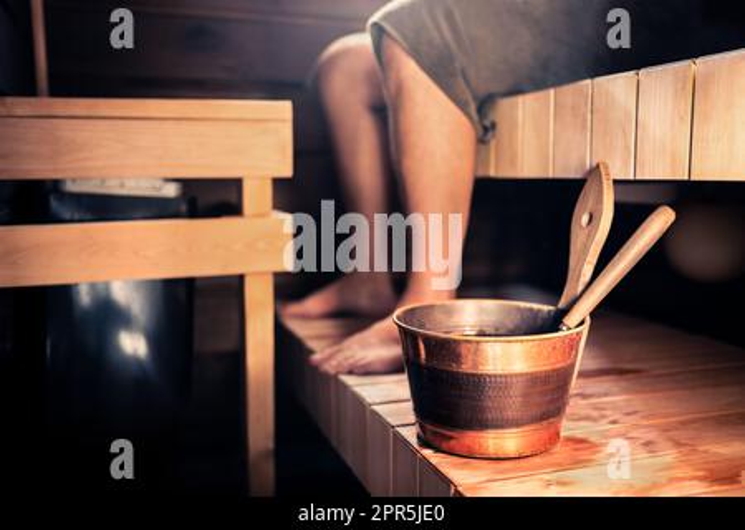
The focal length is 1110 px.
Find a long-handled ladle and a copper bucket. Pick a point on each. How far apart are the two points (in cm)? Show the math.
Long-handled ladle: pixel (620, 265), depth ≈ 139.4 cm
Copper bucket: pixel (489, 375), depth ≈ 136.4 cm
Offset in the image plane ≈ 21.5 cm
Depth offset = 139.4 - 136.4 = 3.0 cm
Distance = √(offset in the image plane² + depth offset²) = √(21.5² + 3.0²) = 21.7 cm
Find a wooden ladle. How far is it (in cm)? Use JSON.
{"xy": [588, 232], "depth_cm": 144.1}
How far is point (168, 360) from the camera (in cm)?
195.1
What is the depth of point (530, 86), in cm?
190.1
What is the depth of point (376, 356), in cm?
178.6
